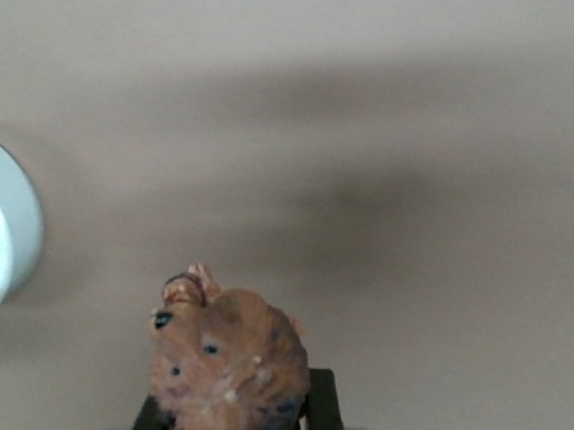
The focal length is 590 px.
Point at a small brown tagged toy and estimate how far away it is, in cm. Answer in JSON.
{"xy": [231, 376], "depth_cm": 11.8}
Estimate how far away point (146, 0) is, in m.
0.302
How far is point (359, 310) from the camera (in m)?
0.349
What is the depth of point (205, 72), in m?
0.312
